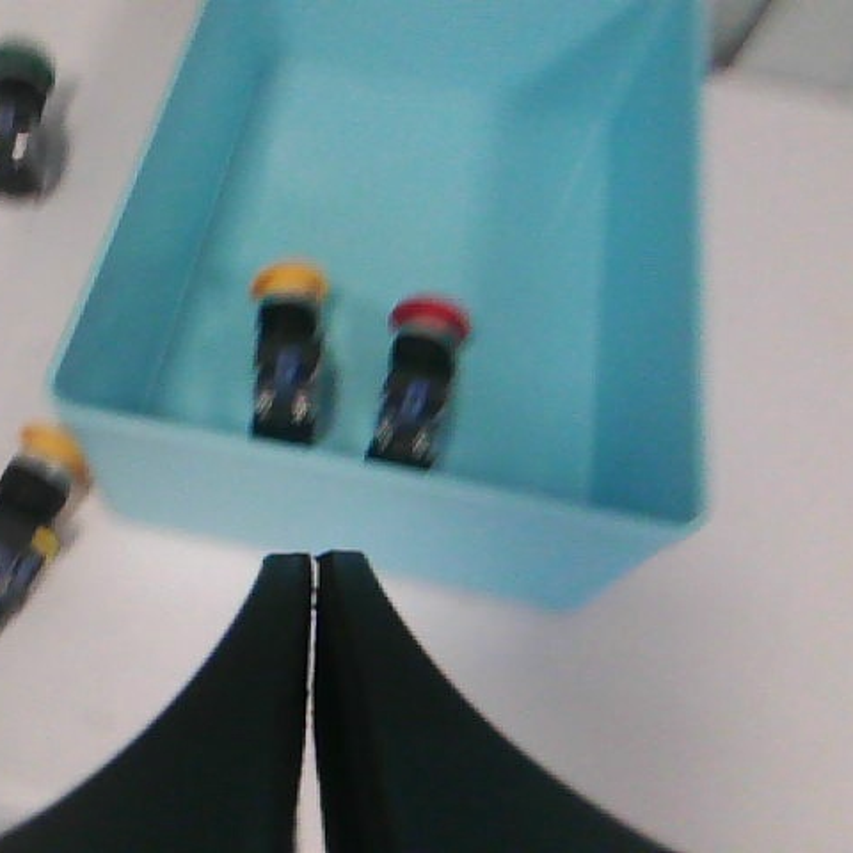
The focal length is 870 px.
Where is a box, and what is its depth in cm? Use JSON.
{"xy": [484, 151], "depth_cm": 54.5}
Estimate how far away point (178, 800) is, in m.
0.062
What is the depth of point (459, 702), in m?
0.079
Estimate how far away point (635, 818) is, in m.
0.356
